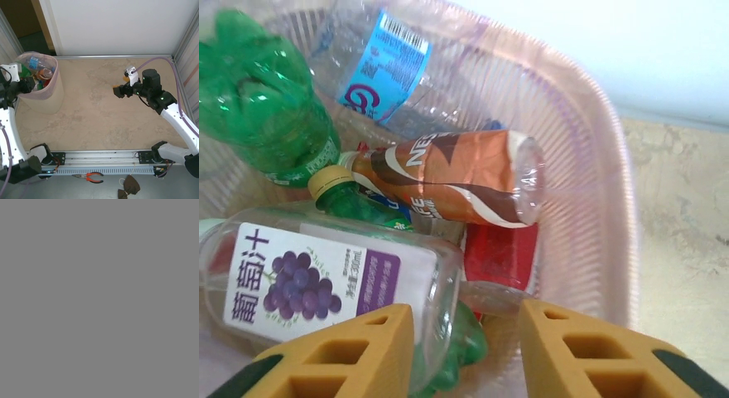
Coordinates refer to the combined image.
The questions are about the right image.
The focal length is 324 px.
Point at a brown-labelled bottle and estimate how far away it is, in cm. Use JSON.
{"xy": [464, 187], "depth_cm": 18.8}
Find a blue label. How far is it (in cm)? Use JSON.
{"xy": [377, 70], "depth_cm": 20.5}
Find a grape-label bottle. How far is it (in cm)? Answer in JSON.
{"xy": [316, 278], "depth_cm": 15.1}
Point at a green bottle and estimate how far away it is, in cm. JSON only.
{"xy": [261, 99], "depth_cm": 14.9}
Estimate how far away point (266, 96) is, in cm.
15.0
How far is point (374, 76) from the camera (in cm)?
20.7
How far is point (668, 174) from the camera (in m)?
0.63
